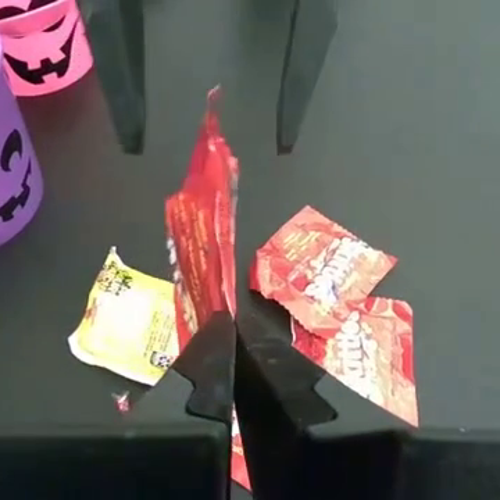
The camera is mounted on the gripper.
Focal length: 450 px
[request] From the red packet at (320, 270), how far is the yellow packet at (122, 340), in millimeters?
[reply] Close to 131 mm.
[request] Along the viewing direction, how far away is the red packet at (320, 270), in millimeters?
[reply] Close to 289 mm.
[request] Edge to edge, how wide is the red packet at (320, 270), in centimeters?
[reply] 7.1 cm
